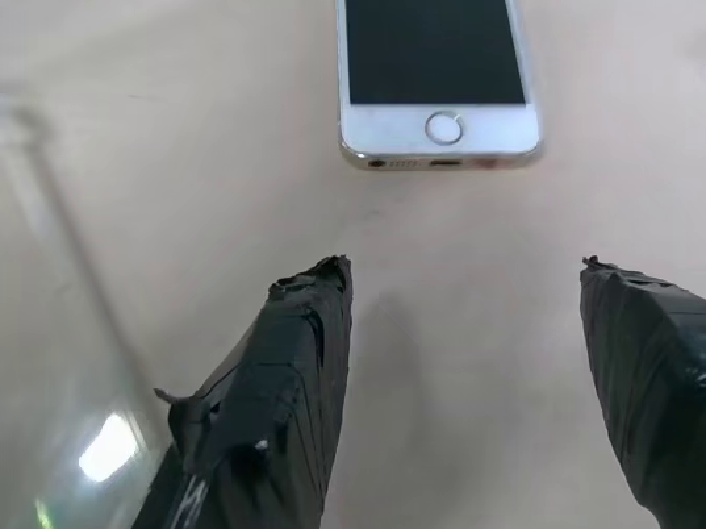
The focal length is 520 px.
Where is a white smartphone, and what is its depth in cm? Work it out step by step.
Location: (437, 95)
Edge pixels: (338, 49), (524, 43)
Size in pixels = √((524 − 338)² + (49 − 43)²) = 186 px
True size ≈ 5.4 cm
Distance = focal length × true size / size in pixels = 520 × 5.4 / 186 = 15.1 cm
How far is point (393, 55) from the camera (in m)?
0.142
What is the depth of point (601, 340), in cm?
8.8
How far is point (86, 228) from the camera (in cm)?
12.0
